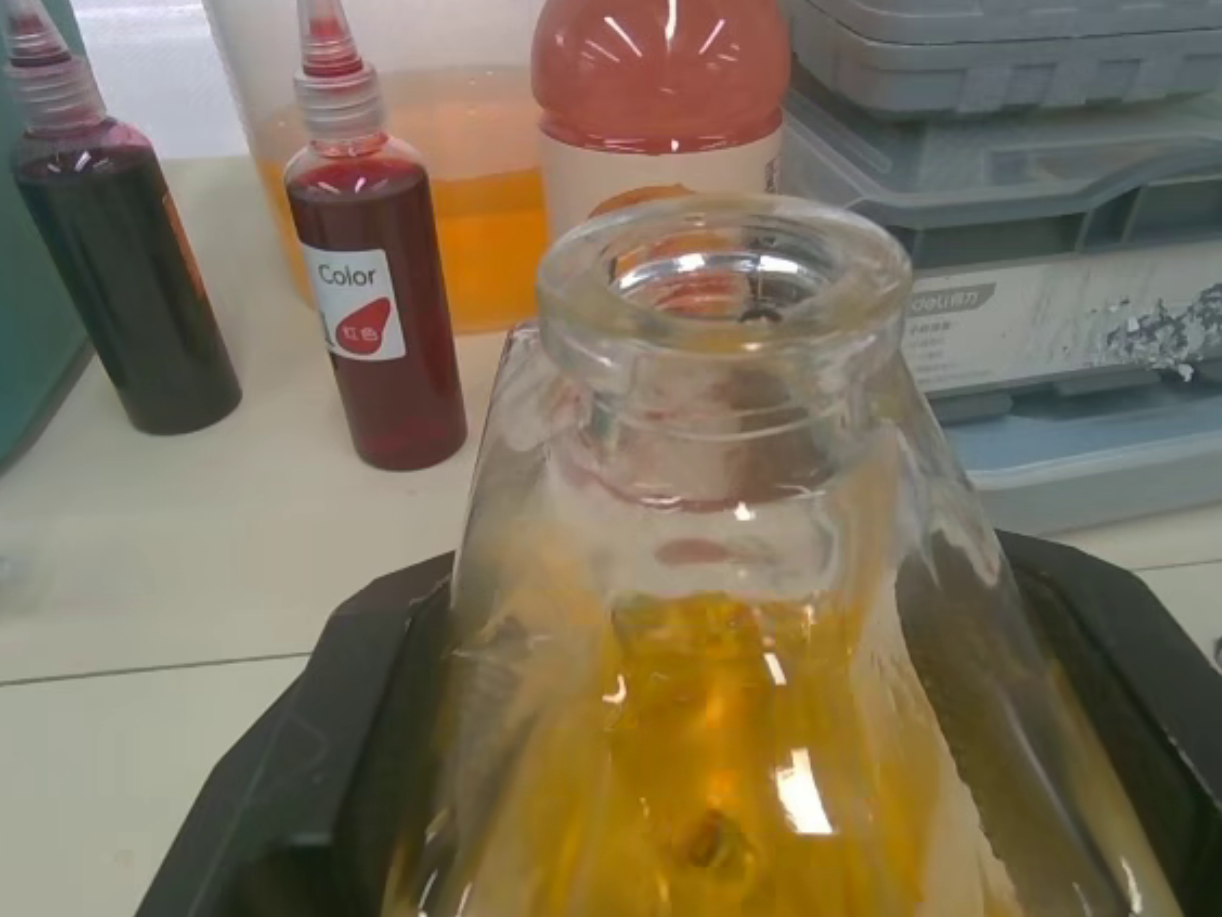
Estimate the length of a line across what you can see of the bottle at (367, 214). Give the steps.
Real span: about 3.8 cm
Edge pixels: (296, 233), (429, 199)
Span in pixels = sqrt((429 - 296)^2 + (233 - 199)^2) = 137 px
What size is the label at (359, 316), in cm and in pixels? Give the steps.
Real span: about 3.2 cm
Edge pixels: (344, 253), (371, 360)
Span in pixels = sqrt((371 - 344)^2 + (360 - 253)^2) = 110 px
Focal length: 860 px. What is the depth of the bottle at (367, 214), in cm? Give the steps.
Depth = focal length * real span / span in pixels = 860 * 3.8 / 137 = 23.9 cm
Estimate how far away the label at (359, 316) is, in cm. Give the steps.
Depth = focal length * real span / span in pixels = 860 * 3.2 / 110 = 25.0 cm
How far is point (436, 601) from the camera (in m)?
0.077
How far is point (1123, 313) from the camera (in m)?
0.228
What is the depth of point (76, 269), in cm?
26.3
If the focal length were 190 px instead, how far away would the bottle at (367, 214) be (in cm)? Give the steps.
Depth = focal length * real span / span in pixels = 190 * 3.8 / 137 = 5.3 cm
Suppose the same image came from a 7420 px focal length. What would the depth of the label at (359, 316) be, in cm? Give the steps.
Depth = focal length * real span / span in pixels = 7420 * 3.2 / 110 = 215.9 cm
